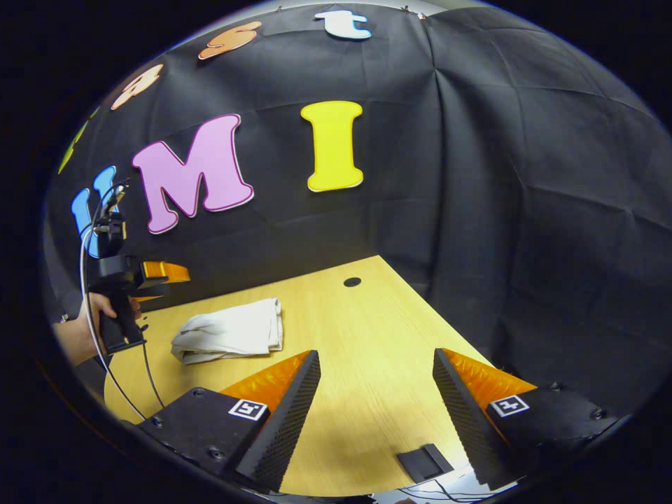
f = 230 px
1. How far does the camera sit from the black cloth wall seen at x=519, y=211? Roughly is fine.
Around 42 cm.
2. Which is more close to camera, the point at x=208, y=305 or the table seen at x=379, y=329?
Closer: the table seen at x=379, y=329
3. How far is the point at x=222, y=159 from where the picture was taken? Roughly is fine.
Estimated at 50 cm.
4. how much further back is the point at x=477, y=257 compared to the point at x=250, y=108
Roughly is fine.
12 cm farther.
5. How far away does the point at x=354, y=215 sit from the point where this was shot? Roughly is fine.
Close to 68 cm.
6. Check whether the distance from the camera to the point at x=345, y=166 is below 30 cm. (yes/no)
No.
7. From the camera, how far is the point at x=493, y=331? Roughly is fine.
I'd say 60 cm.
8. How far is the table seen at x=379, y=329 located from the point at x=477, y=257? Roughly is fine.
Close to 40 cm.
